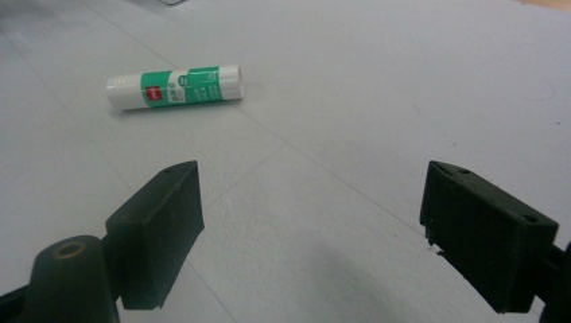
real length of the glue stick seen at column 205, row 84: 96 millimetres.
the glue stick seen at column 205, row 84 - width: 25 millimetres.
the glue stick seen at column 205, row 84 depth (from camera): 209 millimetres.
